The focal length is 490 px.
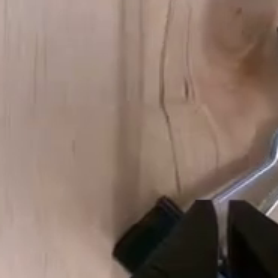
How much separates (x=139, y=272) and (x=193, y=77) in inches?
2.37

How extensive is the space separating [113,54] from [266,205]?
0.176 feet

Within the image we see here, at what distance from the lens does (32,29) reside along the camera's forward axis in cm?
12.4

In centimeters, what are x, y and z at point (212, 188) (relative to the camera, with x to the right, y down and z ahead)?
(1.9, 1.3, 12.2)

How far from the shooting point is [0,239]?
135 millimetres

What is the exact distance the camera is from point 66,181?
0.13 m

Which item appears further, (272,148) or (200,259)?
(272,148)

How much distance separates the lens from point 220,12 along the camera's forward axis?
115 millimetres

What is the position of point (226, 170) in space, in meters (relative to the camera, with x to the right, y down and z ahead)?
(0.022, 0.008, 0.121)

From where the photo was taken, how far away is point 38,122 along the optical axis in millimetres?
128

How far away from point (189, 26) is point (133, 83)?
2.0 cm

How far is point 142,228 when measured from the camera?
126mm

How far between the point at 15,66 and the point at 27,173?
0.03 meters

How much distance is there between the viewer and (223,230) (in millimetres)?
103

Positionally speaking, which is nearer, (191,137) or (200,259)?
(200,259)

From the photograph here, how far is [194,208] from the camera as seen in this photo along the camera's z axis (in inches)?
3.88
